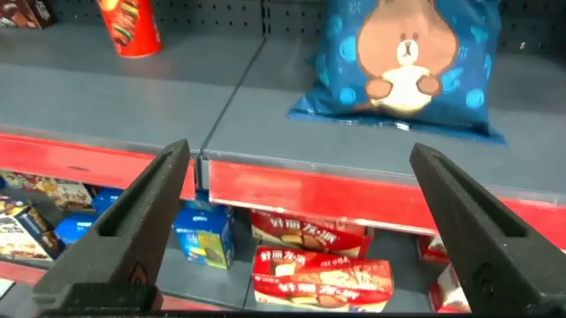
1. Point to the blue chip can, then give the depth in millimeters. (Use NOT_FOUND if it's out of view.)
NOT_FOUND
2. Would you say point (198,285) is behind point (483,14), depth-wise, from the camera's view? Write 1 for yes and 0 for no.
1
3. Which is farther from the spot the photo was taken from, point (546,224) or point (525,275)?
From the camera's viewpoint, the farther of point (546,224) and point (525,275) is point (546,224).
